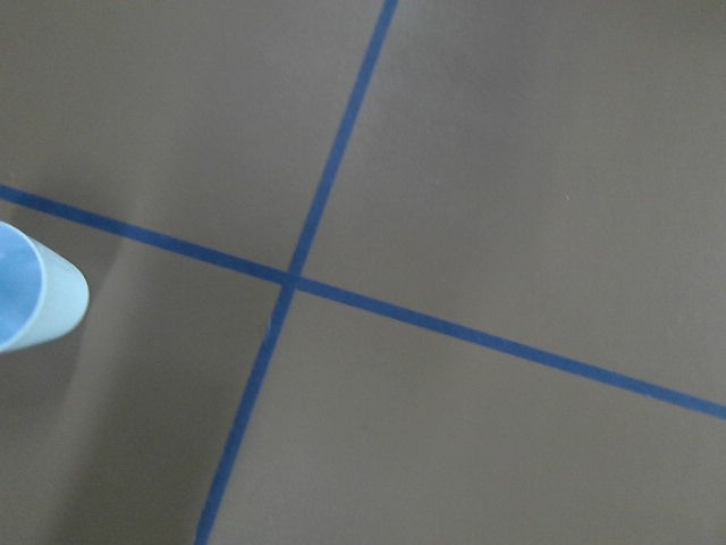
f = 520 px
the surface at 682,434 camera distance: 39cm
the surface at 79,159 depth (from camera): 37cm
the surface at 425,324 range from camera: 38cm
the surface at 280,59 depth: 39cm
